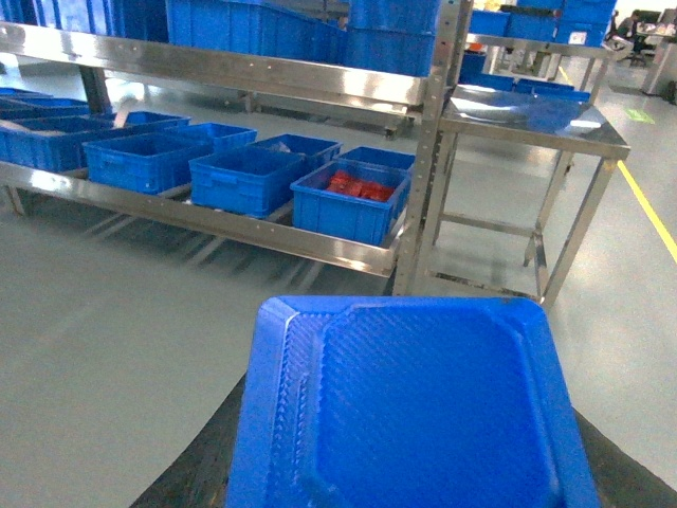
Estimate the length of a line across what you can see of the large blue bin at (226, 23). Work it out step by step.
Real size ~ 52.0 cm
Endpoints: (168, 18), (315, 33)
Size in pixels = sqrt((315 - 168)**2 + (33 - 18)**2) = 148 px
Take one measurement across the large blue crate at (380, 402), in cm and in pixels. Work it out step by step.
Real size ~ 5.0 cm
Endpoints: (242, 402), (570, 402)
Size in pixels = 570 - 242 = 328 px
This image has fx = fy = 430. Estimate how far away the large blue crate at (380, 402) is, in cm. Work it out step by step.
Depth = focal length * real size / size in pixels = 430 * 5.0 / 328 = 6.6 cm
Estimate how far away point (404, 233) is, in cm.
150.4
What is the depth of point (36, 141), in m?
1.701
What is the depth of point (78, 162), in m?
1.812
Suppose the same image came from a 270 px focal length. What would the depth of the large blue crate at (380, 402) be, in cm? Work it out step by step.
Depth = focal length * real size / size in pixels = 270 * 5.0 / 328 = 4.1 cm
